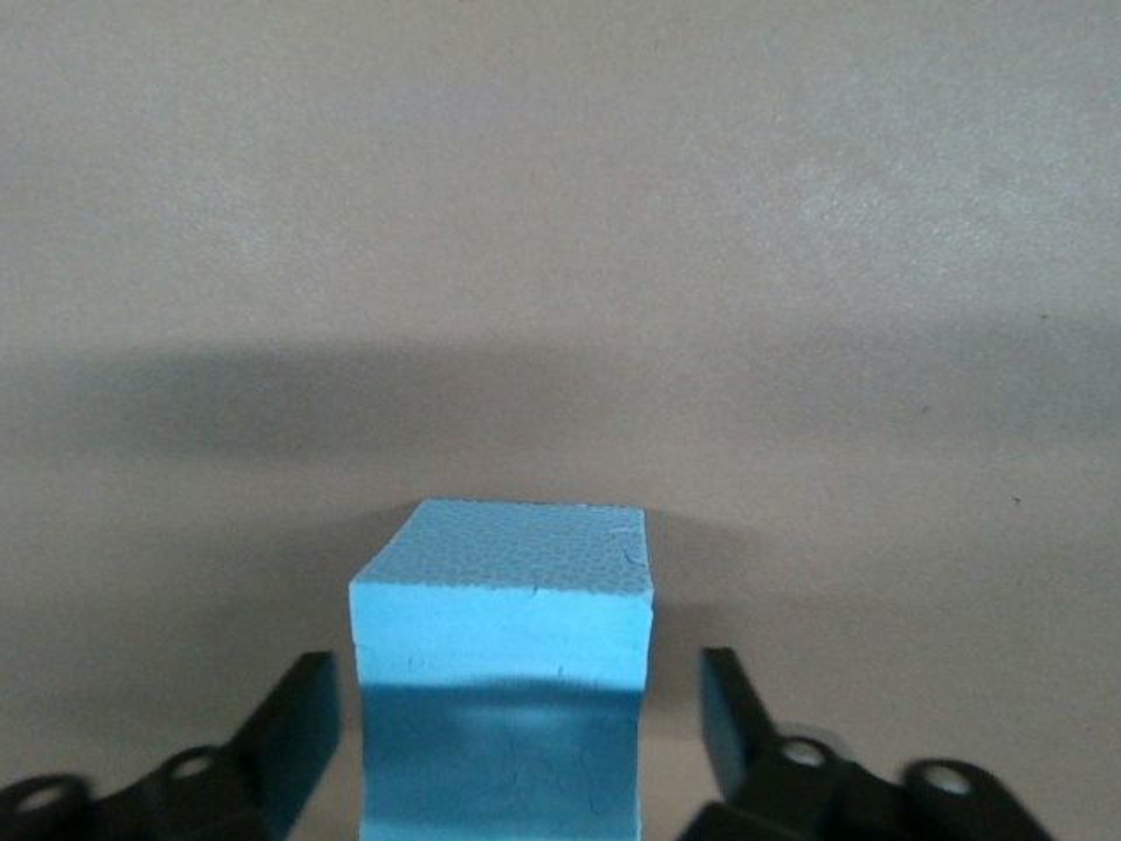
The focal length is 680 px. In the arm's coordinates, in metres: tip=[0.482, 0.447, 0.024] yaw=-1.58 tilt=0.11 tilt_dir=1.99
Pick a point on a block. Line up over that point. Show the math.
Block: at (500, 617)
Going straight down, the gripper lands at: (520, 670)
Error right in the image ≈ 0.003 m
Error up in the image ≈ 0.031 m
Image right, in the arm's axes = (cos(yaw), sin(yaw)) = (cos(-1.58), sin(-1.58)) = (-0.009, -1.000)
Image up, in the arm's axes = (-sin(yaw), cos(yaw)) = (1.000, -0.009)
Move = error right · image right + error up · image up = 0.003 · (-0.009, -1.000) + 0.031 · (1.000, -0.009) = (0.031, -0.003) m
Goal = tip + move = (0.482, 0.447) + (0.031, -0.003) = (0.513, 0.444) m
Length of the move = √(0.031² + (-0.003)²) = 0.031 m
Already lined up (within 0.02 m)? 0.031 ≥ 0.02, so no
